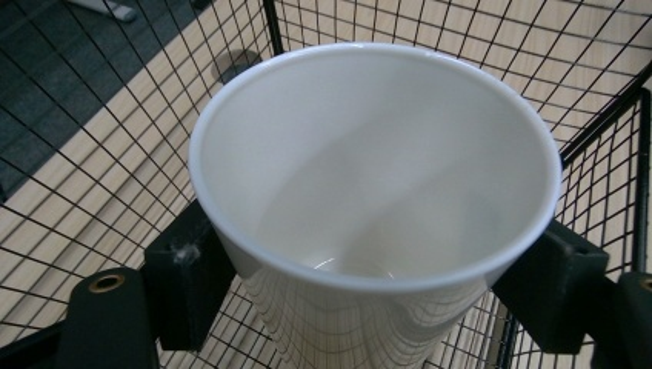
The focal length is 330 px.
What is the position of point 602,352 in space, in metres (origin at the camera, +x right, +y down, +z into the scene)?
(0.053, 0.032, 0.064)

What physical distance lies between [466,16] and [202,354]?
380mm

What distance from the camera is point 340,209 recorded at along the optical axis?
4.90 inches

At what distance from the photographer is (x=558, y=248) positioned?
0.068 m

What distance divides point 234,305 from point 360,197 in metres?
0.135

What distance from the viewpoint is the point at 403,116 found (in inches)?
3.63

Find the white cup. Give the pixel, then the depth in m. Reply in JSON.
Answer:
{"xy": [369, 191], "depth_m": 0.115}

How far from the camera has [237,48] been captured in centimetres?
33.2

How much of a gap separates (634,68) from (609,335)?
34.8 cm

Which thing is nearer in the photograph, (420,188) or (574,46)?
(420,188)

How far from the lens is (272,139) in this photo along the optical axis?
0.089 meters

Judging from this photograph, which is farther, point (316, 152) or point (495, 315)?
point (495, 315)

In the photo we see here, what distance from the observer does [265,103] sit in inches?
3.21

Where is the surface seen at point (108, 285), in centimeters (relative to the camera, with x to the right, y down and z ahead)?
(-4.0, 1.9, 6.1)

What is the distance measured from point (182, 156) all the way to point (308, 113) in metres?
0.208

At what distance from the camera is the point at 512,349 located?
0.184 meters

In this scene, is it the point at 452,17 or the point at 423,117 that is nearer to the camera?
the point at 423,117

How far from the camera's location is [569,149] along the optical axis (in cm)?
19.0
